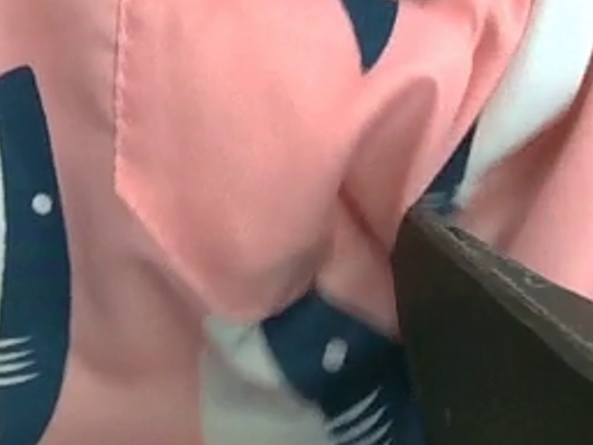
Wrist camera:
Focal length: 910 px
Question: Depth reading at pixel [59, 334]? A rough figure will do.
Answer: Around 15 cm.

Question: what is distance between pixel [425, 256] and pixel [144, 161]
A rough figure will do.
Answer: Around 4 cm, point to point.

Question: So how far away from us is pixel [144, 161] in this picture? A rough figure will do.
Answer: I'd say 14 cm.

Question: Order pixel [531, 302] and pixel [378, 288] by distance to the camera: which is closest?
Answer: Pixel [531, 302], by the look of it.

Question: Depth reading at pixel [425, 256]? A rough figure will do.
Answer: About 14 cm from the camera.

